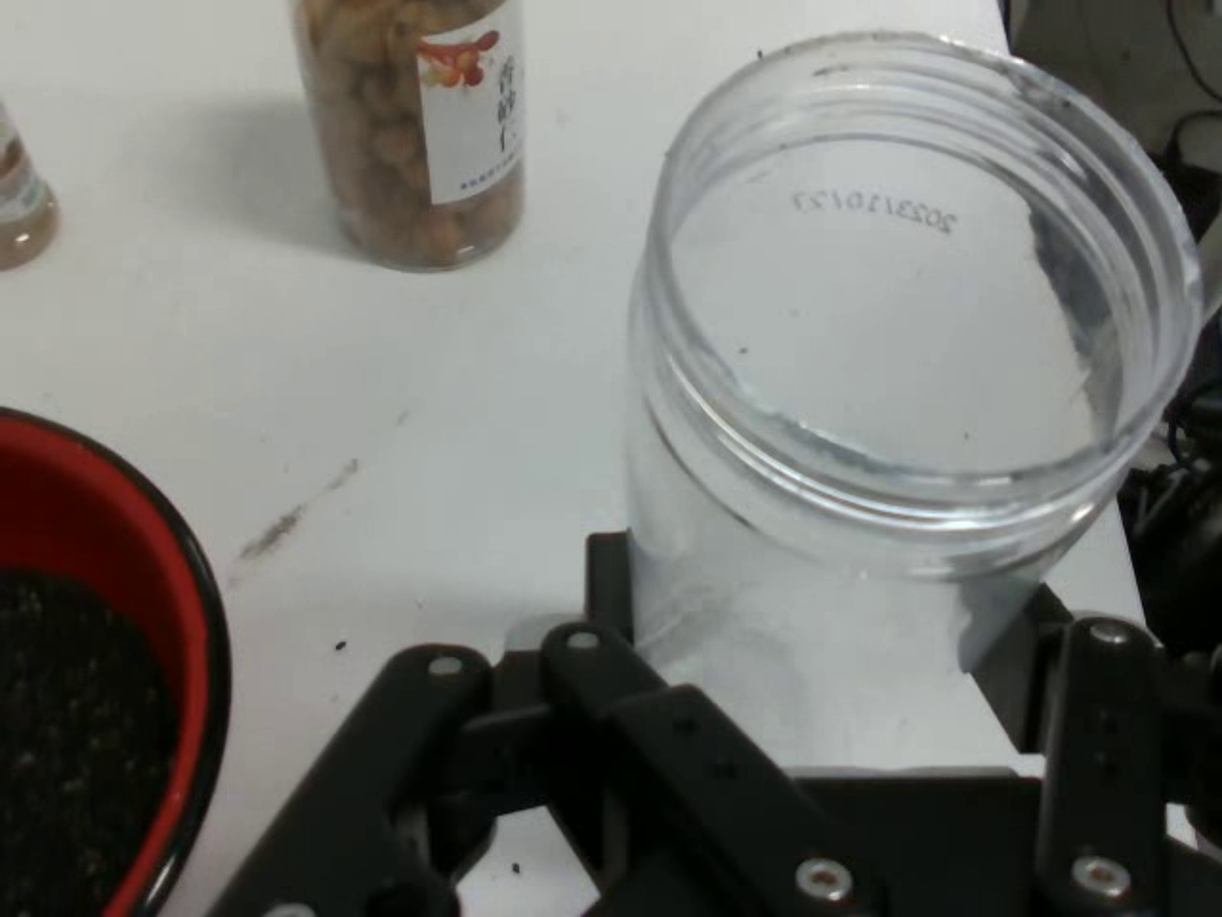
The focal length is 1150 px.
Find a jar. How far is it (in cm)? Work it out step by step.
Pixel: (413, 81)
Edge pixels: (317, 134), (524, 134)
Span in pixels = 524 - 317 = 207 px
Real span ≈ 6.0 cm
Depth = focal length * real span / span in pixels = 1150 * 6.0 / 207 = 33.3 cm
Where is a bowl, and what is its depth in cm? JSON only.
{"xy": [83, 516], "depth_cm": 26.6}
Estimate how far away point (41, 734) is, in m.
0.26
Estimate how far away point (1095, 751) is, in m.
0.12
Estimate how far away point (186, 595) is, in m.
0.24
